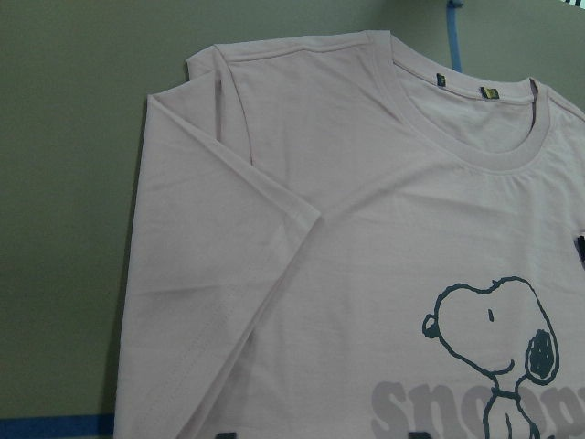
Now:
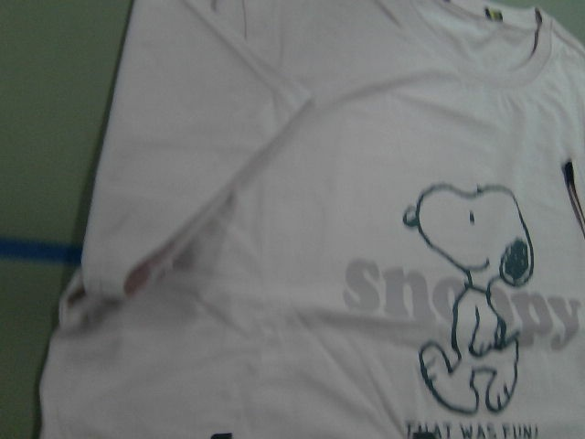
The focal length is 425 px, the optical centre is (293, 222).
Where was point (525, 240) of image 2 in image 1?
[547, 331]
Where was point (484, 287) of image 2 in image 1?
[512, 391]
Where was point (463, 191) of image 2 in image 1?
[479, 288]
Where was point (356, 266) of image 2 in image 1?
[382, 391]
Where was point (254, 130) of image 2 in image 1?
[267, 261]
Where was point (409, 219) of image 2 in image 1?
[428, 329]
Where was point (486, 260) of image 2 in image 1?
[511, 360]
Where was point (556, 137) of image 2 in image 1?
[564, 212]
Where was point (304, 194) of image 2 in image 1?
[323, 320]
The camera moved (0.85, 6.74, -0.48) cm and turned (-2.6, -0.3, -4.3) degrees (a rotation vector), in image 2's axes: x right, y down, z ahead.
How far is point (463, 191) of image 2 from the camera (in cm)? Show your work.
In image 1: (479, 288)
Lens distortion: small
With the camera's turn undone = (479, 288) rotated by (2.6, 0.3, 4.3) degrees = (476, 282)
Parallax in y = 282 − 191 = 91 px
Pixels from centre = 282 − 222 = 60 px
Depth = (focal length × move down − pixels from centre × move ahead) ÷ parallax = (425 × 6.74 − 60 × (-0.48)) ÷ 91 = (2864.5 − (-28.8)) ÷ 91 = 2893.3 ÷ 91 = 31.8 cm
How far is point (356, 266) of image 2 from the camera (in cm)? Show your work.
In image 1: (382, 391)
Lens distortion: small
With the camera's turn undone = (382, 391) rotated by (2.6, 0.3, 4.3) degrees = (371, 375)
Parallax in y = 375 − 266 = 109 px
Pixels from centre = 375 − 222 = 153 px
Depth = (focal length × move down − pixels from centre × move ahead) ÷ parallax = (425 × 6.74 − 153 × (-0.48)) ÷ 109 = (2864.5 − (-73.44)) ÷ 109 = 2937.94 ÷ 109 = 27.0 cm
